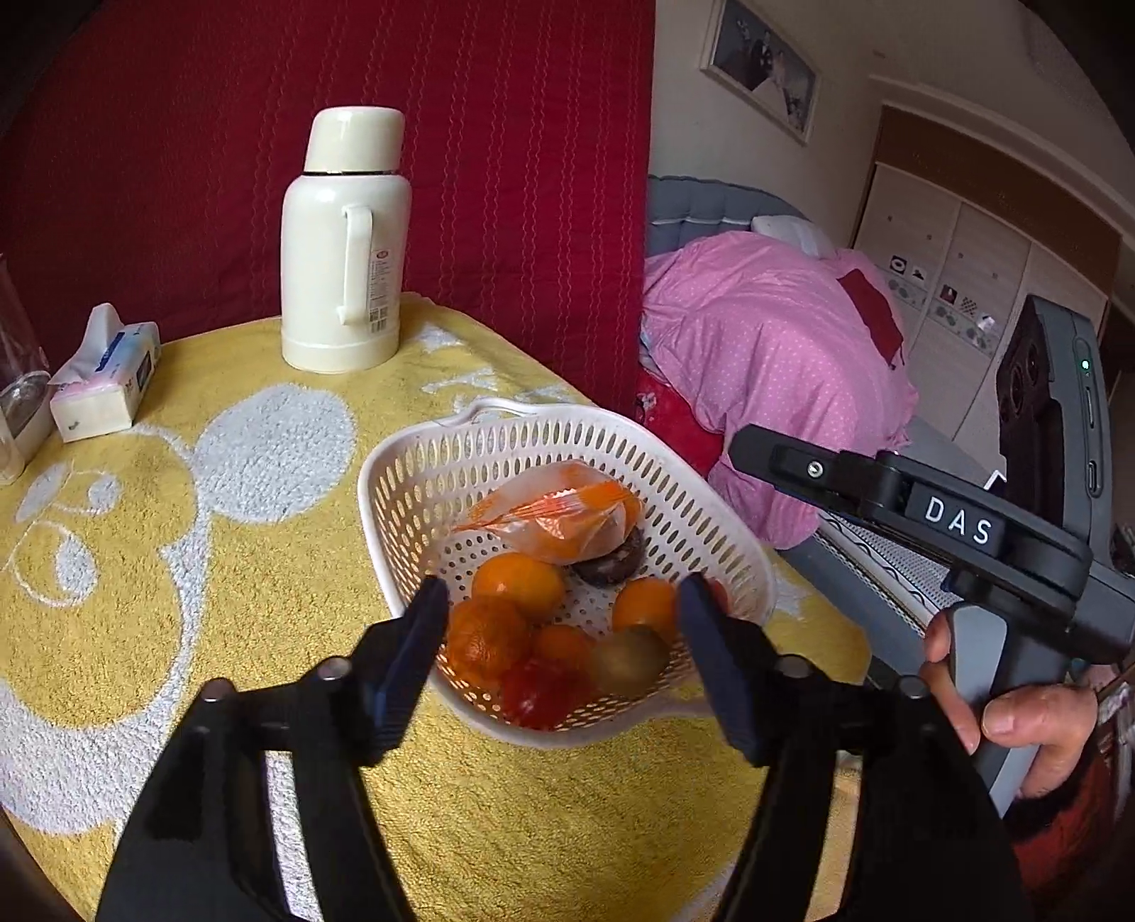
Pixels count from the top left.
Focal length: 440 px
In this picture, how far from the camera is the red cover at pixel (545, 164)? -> 86.5 centimeters
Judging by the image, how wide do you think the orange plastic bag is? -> 4.8 centimeters
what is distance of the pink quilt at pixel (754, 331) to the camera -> 102.7 centimeters
